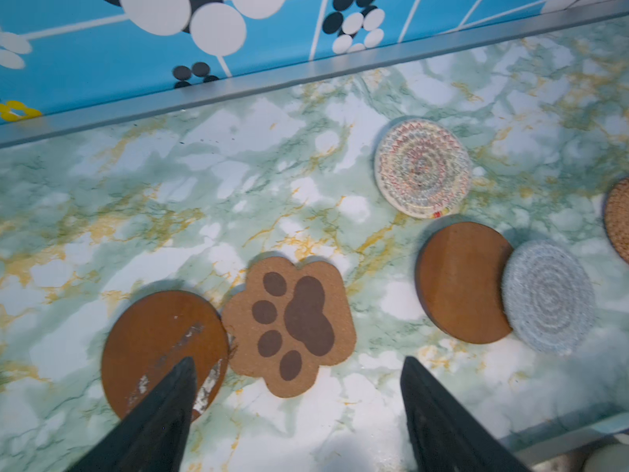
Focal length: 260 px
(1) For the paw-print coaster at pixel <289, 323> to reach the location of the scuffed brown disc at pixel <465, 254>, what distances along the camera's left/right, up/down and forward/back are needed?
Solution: 17.6 cm to the right / 6.0 cm up / 1.4 cm forward
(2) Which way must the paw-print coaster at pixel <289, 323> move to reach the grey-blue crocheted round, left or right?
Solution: Right
